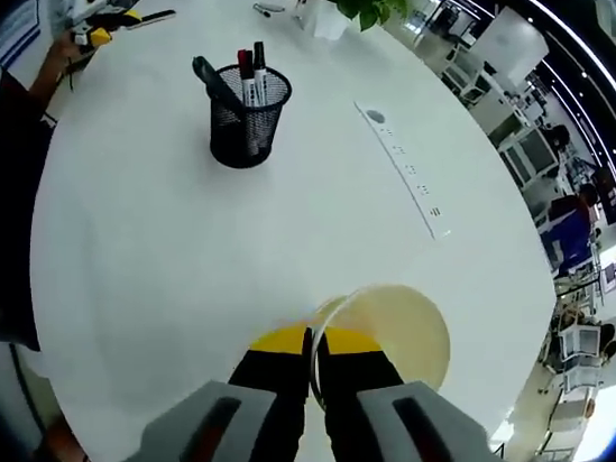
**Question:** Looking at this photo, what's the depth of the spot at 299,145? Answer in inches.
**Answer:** That's 12.4 inches.

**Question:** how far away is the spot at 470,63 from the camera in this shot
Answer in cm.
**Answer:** The camera is 180.8 centimetres from the spot at 470,63.

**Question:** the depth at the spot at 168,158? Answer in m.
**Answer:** The depth is 0.247 metres.

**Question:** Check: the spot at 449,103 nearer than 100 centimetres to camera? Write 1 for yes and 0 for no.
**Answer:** 1

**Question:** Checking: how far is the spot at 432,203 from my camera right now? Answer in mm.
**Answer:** Around 360 millimetres.

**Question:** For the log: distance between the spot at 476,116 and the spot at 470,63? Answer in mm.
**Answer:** About 701 millimetres apart.

